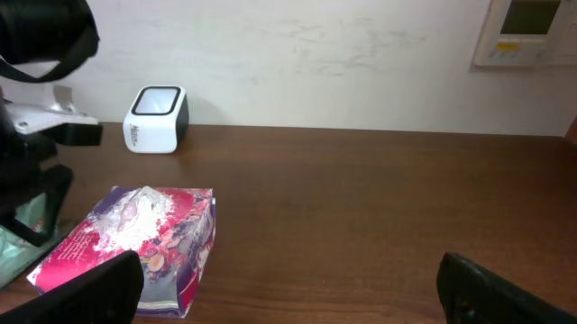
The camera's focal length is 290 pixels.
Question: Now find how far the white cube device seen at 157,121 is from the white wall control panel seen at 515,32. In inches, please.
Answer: approx. 25.3in

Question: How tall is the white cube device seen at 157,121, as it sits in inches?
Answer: approx. 3.4in

